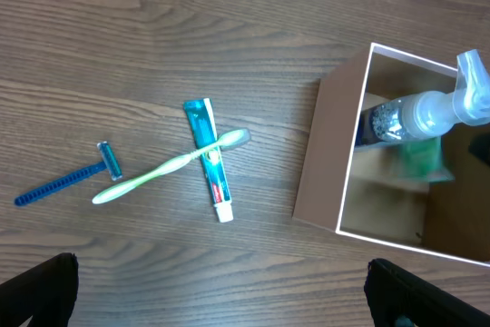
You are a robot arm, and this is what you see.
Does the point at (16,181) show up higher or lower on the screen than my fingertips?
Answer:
Higher.
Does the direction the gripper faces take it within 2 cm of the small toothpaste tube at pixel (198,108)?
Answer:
No.
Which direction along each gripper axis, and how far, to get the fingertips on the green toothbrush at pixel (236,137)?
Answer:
Right by 1.4 cm, then down by 5.0 cm, then forward by 24.9 cm.
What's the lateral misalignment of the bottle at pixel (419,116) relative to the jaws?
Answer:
Right by 16.8 cm.
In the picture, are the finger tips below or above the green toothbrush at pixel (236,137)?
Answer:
Below.
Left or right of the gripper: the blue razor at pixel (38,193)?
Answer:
Left.
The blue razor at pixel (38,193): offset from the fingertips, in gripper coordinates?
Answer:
Left by 19.9 cm, then down by 9.5 cm, then forward by 19.8 cm.
